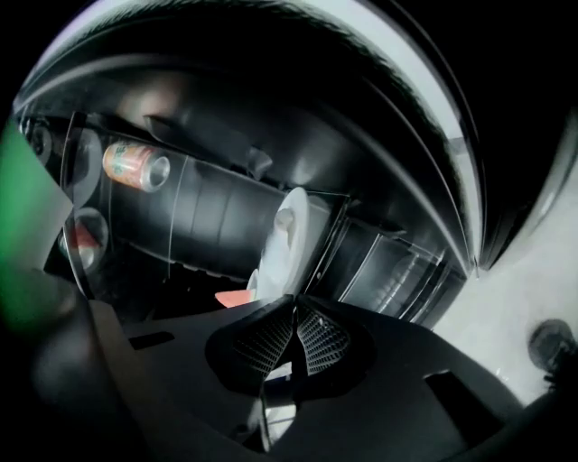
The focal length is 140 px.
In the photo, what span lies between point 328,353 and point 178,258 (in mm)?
356

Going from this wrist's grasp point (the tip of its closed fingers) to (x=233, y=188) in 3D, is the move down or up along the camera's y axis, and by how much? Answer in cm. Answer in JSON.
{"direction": "up", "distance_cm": 14.3}

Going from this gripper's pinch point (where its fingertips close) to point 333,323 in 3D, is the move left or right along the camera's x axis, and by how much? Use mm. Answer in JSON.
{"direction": "right", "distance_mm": 30}

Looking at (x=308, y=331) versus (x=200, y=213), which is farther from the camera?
(x=200, y=213)

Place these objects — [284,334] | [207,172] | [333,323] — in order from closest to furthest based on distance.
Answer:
[333,323] < [284,334] < [207,172]

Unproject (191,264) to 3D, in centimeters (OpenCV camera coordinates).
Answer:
(-25.1, 8.2, 27.8)

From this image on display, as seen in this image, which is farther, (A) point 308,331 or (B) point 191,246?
(B) point 191,246

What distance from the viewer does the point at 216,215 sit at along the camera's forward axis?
0.269 metres

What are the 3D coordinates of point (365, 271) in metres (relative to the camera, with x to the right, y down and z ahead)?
(0.167, 0.096, 0.297)

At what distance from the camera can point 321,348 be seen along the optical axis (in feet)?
0.260

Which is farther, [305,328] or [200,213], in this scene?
[200,213]

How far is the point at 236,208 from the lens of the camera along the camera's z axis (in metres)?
0.278

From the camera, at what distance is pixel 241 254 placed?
1.008 ft

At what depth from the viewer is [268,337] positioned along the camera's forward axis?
0.075 meters

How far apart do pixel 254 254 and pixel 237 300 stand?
0.136 metres

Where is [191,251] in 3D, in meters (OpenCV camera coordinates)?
(-0.241, 0.047, 0.270)

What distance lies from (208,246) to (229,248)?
51 mm

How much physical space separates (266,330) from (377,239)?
0.937ft

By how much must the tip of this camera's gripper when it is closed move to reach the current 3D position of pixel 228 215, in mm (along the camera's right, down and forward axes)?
(-138, -87, 170)

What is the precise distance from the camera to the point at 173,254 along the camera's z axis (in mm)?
258

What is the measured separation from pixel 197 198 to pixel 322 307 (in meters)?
0.304

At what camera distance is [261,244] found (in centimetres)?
31.3

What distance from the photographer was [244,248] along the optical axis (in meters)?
0.305

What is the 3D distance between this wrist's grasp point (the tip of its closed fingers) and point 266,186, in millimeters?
237

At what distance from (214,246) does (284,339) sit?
0.874 feet

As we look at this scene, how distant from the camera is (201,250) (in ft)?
0.912

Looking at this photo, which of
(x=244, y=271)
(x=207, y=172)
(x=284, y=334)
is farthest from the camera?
(x=244, y=271)
